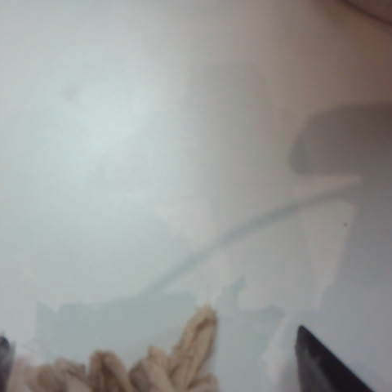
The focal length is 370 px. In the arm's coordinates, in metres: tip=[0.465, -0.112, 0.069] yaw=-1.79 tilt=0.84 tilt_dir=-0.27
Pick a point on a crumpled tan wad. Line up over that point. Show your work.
Crumpled tan wad: pixel (157, 363)
Spot straight below the gripper: (153, 340)
Error right in the image ≈ 0.002 m
Error up in the image ≈ -0.007 m
Image right, in the arm's axes = (cos(yaw), sin(yaw)) = (cos(-1.79), sin(-1.79)) = (-0.217, -0.976)
Image up, in the arm's axes = (-sin(yaw), cos(yaw)) = (0.976, -0.217)
Move = error right × image right + error up × image up = 0.002 × (-0.217, -0.976) + (-0.007) × (0.976, -0.217) = (-0.007, 0.000) m
Goal = tip + move = (0.465, -0.112) + (-0.007, 0.000) = (0.458, -0.112) m
Distance to move = √((-0.007)² + 0.000²) = 0.007 m
Lined up to begin with (within 0.02 m)? 0.007 < 0.02, so yes
